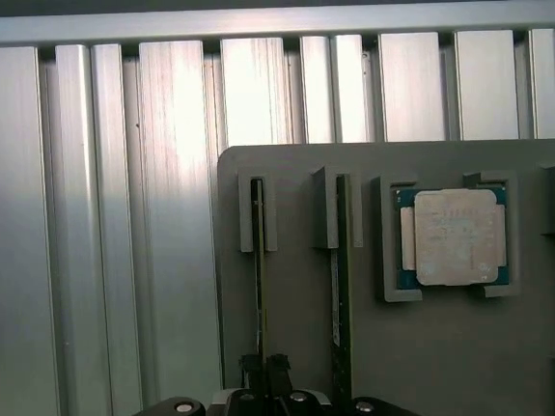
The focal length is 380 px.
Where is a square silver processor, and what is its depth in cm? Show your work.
Position in the image: (457, 224)
Opposite edges: (458, 189), (458, 285)
Size in the image = 285 - 189 = 96 px
Real size ≈ 4.2 cm
Distance = focal length · real size / size in the image = 380 · 4.2 / 96 = 16.6 cm
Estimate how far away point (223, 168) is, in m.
0.18
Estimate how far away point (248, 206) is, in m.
0.16
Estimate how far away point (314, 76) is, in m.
0.19
